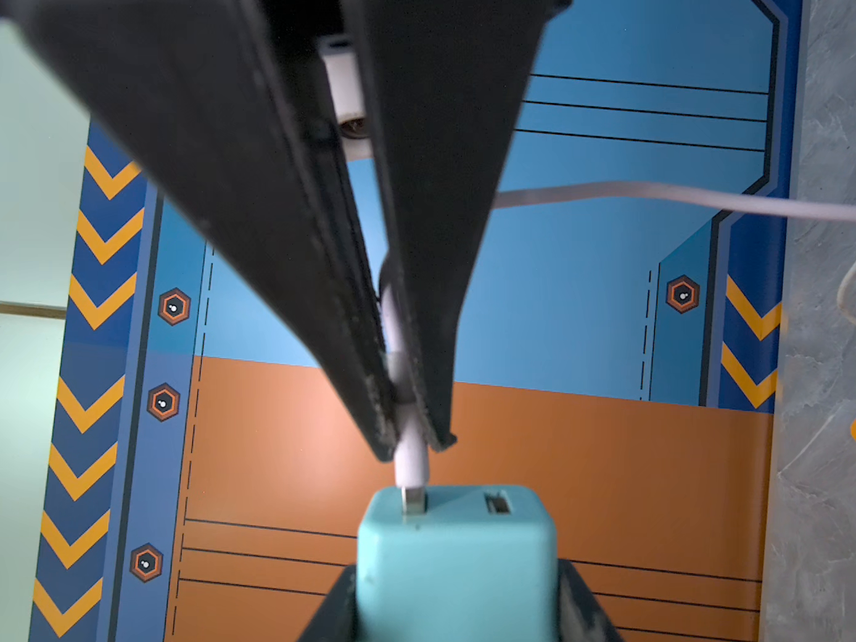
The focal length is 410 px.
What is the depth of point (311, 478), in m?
0.540
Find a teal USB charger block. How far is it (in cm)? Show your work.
Pixel: (458, 623)
Opposite edges: (357, 605), (556, 605)
Size in the image = 556 - 357 = 199 px
Physical size ≈ 3.7 cm
Distance = focal length · physical size / size in the image = 410 · 3.7 / 199 = 7.6 cm
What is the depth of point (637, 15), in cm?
54.9
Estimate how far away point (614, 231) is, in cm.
54.6
